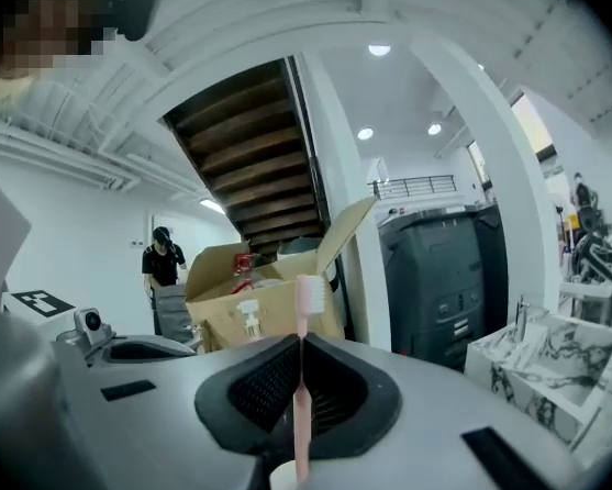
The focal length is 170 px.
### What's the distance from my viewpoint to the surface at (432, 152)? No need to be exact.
The range from the camera to the surface at (432, 152) is 527 cm.

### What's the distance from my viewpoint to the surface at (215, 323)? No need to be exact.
The range from the camera to the surface at (215, 323) is 49 cm.

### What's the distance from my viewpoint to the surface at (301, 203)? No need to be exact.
The range from the camera to the surface at (301, 203) is 211 cm.

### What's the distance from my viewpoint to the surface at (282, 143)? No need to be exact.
The range from the camera to the surface at (282, 143) is 151 cm.

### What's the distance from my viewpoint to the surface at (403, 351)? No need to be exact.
The range from the camera to the surface at (403, 351) is 73 cm.

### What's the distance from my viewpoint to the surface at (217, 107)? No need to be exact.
The range from the camera to the surface at (217, 107) is 115 cm.

